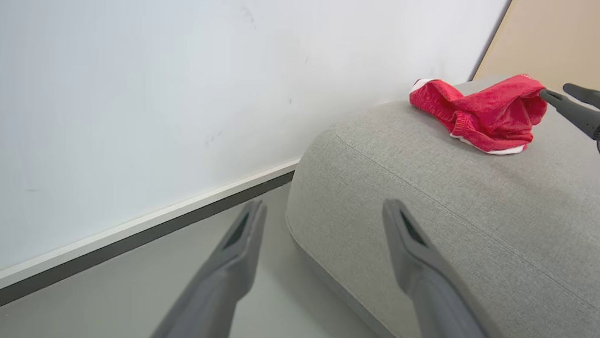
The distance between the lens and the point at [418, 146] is 42 cm.
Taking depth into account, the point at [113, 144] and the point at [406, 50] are 87 cm apart.
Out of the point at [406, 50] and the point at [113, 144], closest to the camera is the point at [113, 144].
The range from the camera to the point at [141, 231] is 60 cm.
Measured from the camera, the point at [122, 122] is 47 cm away.
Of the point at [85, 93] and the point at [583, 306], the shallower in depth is the point at [583, 306].
